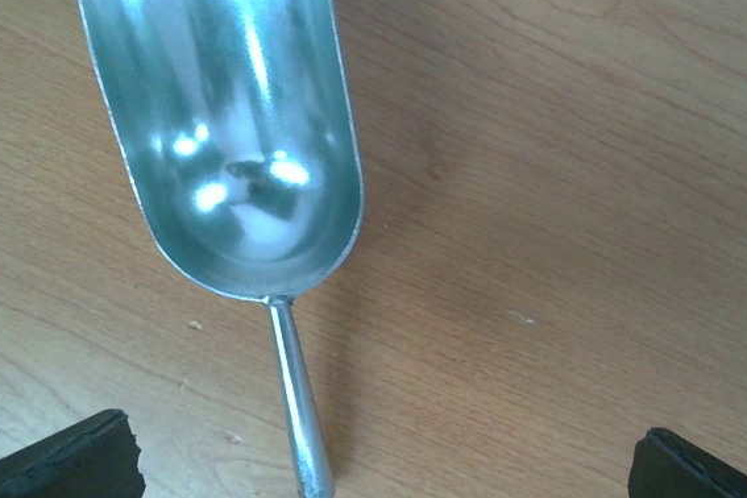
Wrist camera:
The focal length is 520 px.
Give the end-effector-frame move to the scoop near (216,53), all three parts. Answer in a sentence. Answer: Relative to the gripper's fingertips, the scoop is positioned 4.4 centimeters to the left, 6.4 centimeters up and 6.8 centimeters forward.
